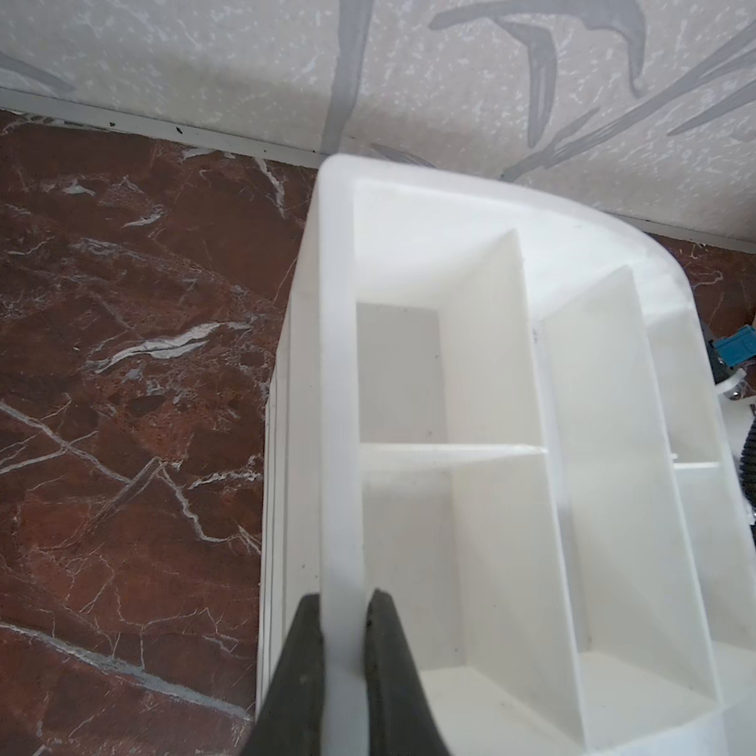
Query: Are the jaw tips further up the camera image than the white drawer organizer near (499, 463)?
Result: no
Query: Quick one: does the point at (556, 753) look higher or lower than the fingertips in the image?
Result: lower
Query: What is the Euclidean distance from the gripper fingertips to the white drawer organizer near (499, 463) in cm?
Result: 6.3 cm
